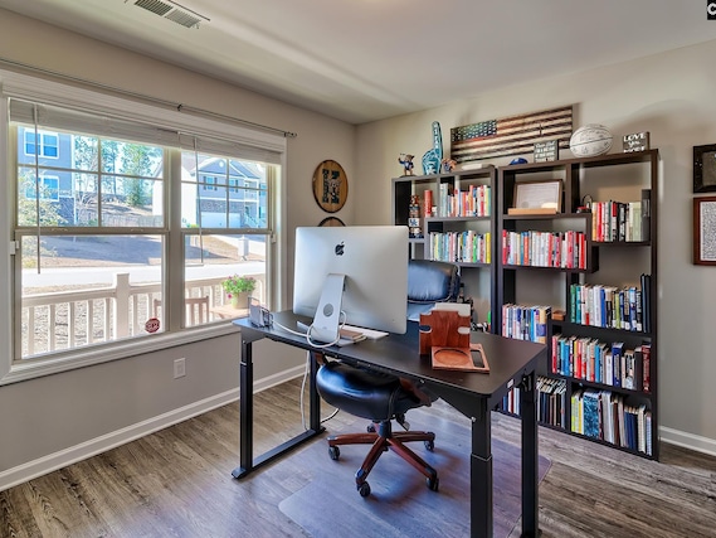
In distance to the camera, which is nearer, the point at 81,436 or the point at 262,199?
the point at 81,436

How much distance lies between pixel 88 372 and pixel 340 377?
1.52 m

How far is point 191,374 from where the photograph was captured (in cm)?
277

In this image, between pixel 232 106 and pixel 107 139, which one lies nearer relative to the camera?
pixel 107 139

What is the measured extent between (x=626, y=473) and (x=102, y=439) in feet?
9.79

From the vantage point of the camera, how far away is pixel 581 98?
9.06 ft

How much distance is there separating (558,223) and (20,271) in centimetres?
334

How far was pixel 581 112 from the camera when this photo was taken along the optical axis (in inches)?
109

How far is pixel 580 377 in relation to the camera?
2553 mm

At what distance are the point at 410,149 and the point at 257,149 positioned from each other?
1395 millimetres

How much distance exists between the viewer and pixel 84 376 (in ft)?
7.33

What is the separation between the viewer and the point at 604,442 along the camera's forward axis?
2.47 m

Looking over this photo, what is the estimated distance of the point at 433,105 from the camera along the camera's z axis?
3406mm

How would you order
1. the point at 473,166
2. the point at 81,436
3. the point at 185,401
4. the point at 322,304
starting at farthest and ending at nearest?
1. the point at 473,166
2. the point at 185,401
3. the point at 81,436
4. the point at 322,304

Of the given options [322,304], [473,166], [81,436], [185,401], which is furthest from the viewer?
[473,166]

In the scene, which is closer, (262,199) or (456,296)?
(456,296)

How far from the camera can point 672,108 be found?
8.03 feet

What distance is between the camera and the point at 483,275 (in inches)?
126

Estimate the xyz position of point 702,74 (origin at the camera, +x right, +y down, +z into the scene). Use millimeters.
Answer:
(1998, -1126, 2361)

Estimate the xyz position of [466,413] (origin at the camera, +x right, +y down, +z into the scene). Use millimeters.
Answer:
(337, 452, 1241)

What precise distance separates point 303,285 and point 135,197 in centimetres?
142

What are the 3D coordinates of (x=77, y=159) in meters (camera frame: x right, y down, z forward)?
(-1.63, -0.64, 2.21)

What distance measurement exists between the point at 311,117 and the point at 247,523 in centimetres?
309
